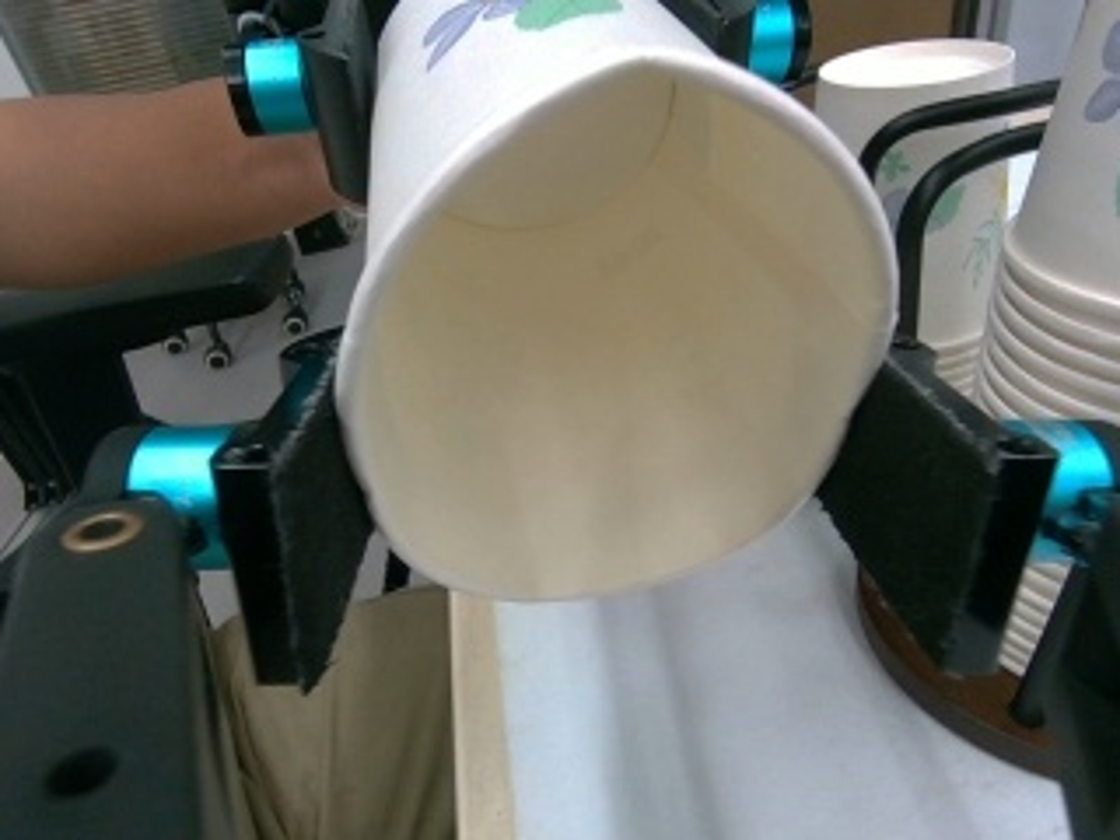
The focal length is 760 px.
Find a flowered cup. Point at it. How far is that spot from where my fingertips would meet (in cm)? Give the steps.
Where the fingertips would meet: pixel (598, 463), depth ≈ 11.2 cm
Flowered cup: pixel (624, 309), depth ≈ 12.9 cm
Ahead = object depth − fingertip depth = 12.9 − 11.2 = 1.7 cm
Right of the fingertips ≈ 0.6 cm
Down from the fingertips ≈ -2.5 cm
Distance = √(ahead² + right² + down²) = √(1.7² + 0.6² + (-2.5)²) = 3.1 cm
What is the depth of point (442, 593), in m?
0.413
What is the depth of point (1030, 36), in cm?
112.1
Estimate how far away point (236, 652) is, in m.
0.387
